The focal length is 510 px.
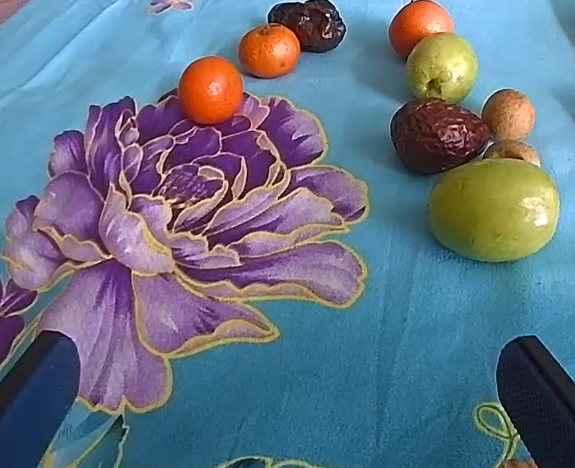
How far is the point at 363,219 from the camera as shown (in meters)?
0.207

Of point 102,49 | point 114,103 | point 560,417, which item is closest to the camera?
point 560,417

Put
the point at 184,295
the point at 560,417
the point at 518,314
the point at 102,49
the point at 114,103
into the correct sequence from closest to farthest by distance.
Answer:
the point at 560,417 → the point at 518,314 → the point at 184,295 → the point at 114,103 → the point at 102,49

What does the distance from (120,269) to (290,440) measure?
10.4cm

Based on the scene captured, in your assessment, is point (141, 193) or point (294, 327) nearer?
point (294, 327)

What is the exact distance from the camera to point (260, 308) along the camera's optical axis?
0.185 m

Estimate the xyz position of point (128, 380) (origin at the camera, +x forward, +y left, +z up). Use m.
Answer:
(0.172, 0.057, -0.054)

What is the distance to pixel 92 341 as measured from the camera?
18.4 cm

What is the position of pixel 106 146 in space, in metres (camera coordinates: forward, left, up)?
(0.262, 0.100, 0.047)

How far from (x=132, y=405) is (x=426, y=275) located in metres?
0.117

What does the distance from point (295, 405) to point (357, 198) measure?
0.095 metres

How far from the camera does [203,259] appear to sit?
20.3 centimetres

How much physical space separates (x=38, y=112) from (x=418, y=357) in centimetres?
27.0

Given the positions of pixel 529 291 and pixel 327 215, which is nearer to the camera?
pixel 529 291

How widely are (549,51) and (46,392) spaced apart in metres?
0.317

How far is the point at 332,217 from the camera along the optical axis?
211mm

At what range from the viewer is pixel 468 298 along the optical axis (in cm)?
17.6

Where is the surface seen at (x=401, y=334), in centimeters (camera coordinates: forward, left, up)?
(17.0, -3.9, -3.5)

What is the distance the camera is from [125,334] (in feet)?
0.608

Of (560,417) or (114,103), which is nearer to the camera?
(560,417)

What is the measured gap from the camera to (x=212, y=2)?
0.370m

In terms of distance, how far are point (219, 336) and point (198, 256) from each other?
0.129 feet

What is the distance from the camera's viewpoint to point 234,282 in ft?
0.637
